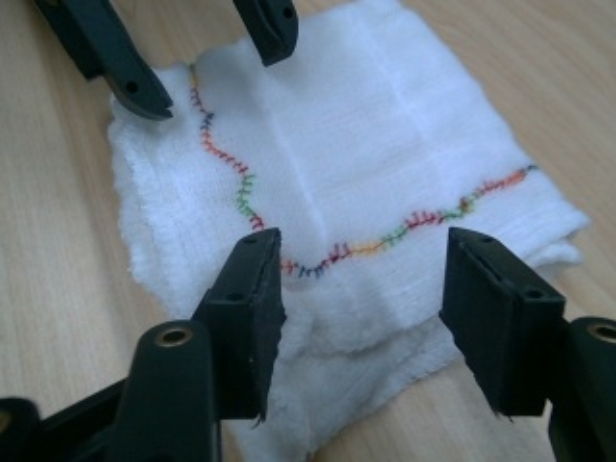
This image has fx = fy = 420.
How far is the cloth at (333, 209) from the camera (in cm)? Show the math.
True span ≈ 13.3 cm
Endpoints: (228, 47), (436, 368)
Span in pixels = √((436 − 228)² + (368 − 47)²) = 382 px
Distance = focal length × true span / span in pixels = 420 × 13.3 / 382 = 14.6 cm
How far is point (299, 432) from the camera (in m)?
0.09
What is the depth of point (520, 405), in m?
0.07
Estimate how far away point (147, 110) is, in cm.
11.6
